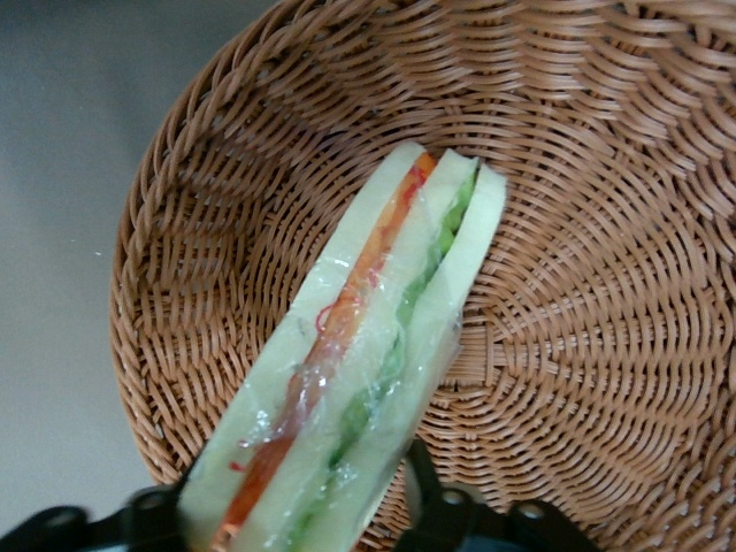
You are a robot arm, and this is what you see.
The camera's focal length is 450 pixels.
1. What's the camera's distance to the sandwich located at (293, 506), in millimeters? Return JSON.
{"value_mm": 130}
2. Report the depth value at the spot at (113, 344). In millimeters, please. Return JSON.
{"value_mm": 195}
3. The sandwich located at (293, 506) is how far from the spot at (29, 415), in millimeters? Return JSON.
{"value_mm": 254}
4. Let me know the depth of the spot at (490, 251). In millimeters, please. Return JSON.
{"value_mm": 198}
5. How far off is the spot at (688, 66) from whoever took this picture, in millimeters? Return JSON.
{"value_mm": 141}
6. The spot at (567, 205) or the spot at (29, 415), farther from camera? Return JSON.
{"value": "spot at (29, 415)"}
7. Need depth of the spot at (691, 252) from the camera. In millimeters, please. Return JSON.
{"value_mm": 180}
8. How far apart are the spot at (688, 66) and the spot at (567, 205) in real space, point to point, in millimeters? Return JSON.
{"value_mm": 61}
